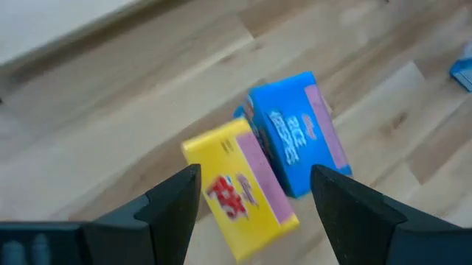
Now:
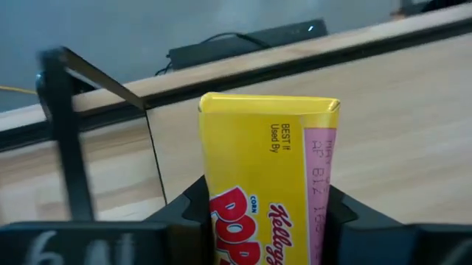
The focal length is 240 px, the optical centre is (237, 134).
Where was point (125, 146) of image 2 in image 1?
out of view
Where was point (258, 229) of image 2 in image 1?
moved
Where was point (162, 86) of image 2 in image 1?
out of view
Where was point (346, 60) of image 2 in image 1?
out of view
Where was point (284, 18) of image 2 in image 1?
out of view
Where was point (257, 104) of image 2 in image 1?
moved
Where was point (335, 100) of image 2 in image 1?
moved
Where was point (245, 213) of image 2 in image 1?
moved
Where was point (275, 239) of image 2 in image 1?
moved
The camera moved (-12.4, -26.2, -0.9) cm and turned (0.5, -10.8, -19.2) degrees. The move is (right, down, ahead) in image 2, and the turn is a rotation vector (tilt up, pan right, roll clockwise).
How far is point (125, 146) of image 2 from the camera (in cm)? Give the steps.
Match in image 1: out of view, so can't triangulate
Depth by eye ≈ 27.6 cm
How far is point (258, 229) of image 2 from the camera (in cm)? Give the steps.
Match in image 1: it moved, so can't triangulate
Depth by eye ≈ 6.7 cm
